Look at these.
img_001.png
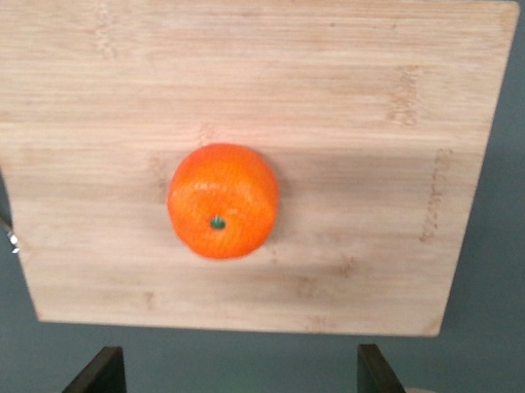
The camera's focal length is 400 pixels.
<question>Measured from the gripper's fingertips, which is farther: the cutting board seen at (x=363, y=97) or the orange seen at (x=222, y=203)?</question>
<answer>The cutting board</answer>
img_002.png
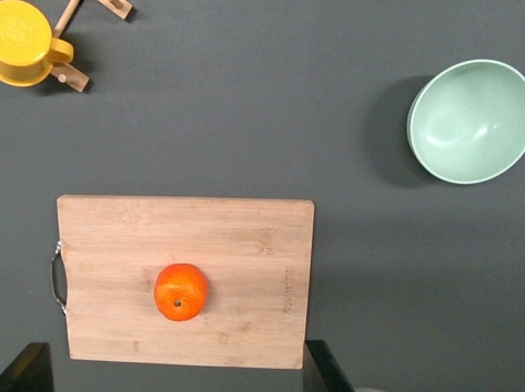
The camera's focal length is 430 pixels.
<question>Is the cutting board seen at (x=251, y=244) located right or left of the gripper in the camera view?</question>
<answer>Right</answer>
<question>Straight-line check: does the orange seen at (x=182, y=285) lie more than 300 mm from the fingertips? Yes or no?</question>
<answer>Yes</answer>
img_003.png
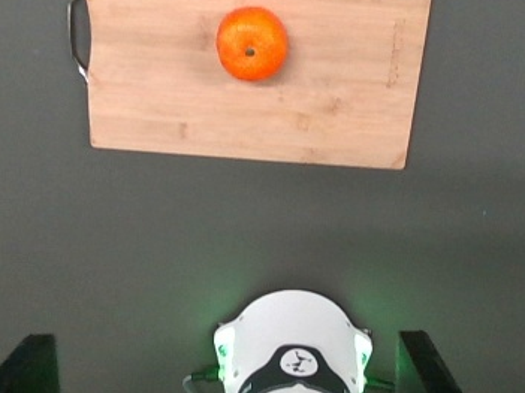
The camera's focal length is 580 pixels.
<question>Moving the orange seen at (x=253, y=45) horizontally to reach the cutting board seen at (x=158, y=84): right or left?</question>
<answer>Left</answer>
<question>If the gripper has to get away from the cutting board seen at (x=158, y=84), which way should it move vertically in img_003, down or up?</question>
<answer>Down</answer>
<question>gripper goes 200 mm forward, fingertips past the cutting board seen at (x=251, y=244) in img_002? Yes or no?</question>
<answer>No</answer>
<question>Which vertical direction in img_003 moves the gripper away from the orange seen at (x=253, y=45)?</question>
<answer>Down</answer>
